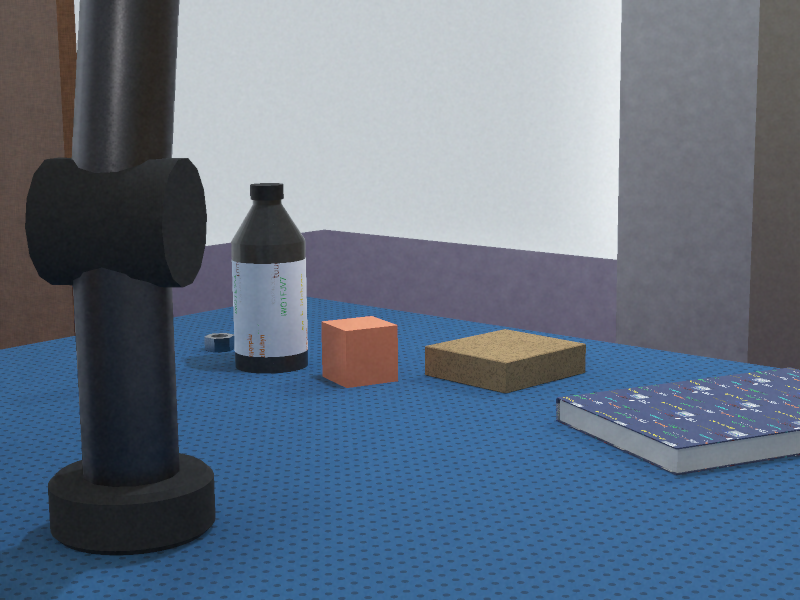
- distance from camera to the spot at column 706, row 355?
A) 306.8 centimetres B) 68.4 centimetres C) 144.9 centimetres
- A)
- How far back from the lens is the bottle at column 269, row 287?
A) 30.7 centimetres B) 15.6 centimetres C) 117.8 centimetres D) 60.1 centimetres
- C)
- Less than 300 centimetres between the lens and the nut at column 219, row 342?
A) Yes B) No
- A)
